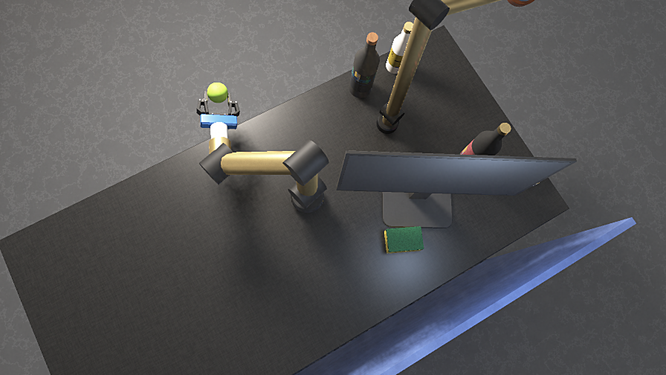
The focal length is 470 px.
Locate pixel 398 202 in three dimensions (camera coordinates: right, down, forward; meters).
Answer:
(0.204, 0.046, 1.479)

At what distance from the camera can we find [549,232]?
2389 millimetres

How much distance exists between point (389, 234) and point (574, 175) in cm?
154.2

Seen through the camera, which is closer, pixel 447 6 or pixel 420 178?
pixel 447 6

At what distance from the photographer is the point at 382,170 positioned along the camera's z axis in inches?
45.53

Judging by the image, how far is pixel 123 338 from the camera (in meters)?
1.34

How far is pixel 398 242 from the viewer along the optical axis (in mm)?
1415

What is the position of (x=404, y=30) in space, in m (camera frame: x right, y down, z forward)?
(0.213, -0.464, 1.396)

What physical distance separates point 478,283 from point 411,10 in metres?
1.12

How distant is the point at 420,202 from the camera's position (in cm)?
148.3

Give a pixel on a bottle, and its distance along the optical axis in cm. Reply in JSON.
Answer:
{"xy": [364, 68], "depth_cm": 138.8}

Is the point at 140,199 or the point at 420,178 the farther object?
the point at 140,199

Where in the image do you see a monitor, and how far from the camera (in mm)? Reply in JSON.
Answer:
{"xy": [438, 179], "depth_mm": 1232}

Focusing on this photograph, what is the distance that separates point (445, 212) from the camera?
1.48 metres

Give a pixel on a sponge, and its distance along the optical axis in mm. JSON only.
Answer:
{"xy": [403, 239], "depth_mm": 1418}

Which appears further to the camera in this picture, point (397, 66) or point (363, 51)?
point (397, 66)

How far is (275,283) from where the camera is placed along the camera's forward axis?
140.3 cm

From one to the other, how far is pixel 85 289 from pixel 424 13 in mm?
1186

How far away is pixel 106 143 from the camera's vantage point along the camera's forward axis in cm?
237.0

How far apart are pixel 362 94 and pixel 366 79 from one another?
0.335ft
